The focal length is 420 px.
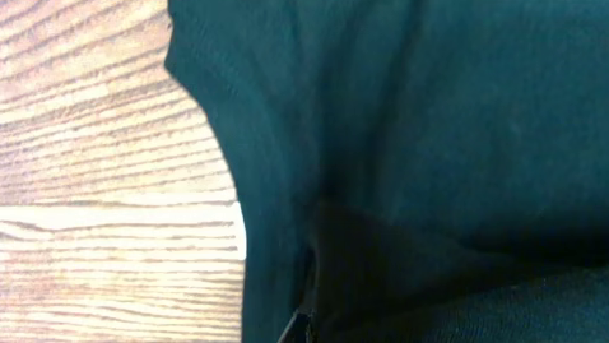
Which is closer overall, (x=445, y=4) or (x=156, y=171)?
(x=445, y=4)

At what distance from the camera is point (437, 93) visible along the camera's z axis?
16.5cm

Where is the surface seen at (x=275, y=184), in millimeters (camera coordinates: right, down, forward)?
(-12, 6, 183)

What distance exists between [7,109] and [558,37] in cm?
24.7

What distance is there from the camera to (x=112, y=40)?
192 millimetres

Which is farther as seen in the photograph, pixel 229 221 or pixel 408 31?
pixel 229 221

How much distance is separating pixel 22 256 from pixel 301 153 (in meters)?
0.155

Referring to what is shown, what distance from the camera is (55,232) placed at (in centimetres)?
20.8

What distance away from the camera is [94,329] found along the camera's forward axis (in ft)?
0.685

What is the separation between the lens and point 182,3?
7.17 inches

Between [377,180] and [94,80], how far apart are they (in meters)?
0.137

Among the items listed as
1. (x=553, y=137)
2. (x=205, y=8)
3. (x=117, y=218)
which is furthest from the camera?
(x=117, y=218)

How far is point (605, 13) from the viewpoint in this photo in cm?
15.1

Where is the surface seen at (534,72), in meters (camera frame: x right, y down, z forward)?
(0.089, -0.038, 0.157)

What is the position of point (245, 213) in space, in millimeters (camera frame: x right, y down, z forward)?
(-26, 19, 187)

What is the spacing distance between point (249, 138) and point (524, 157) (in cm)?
11.3

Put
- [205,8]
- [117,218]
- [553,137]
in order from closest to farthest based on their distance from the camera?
[553,137] → [205,8] → [117,218]

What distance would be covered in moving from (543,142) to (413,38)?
65mm

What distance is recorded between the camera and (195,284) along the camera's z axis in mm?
196

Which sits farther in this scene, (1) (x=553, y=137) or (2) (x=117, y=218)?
(2) (x=117, y=218)

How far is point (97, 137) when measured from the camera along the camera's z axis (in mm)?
198

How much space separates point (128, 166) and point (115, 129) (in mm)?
18

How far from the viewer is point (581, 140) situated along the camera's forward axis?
15.5 cm
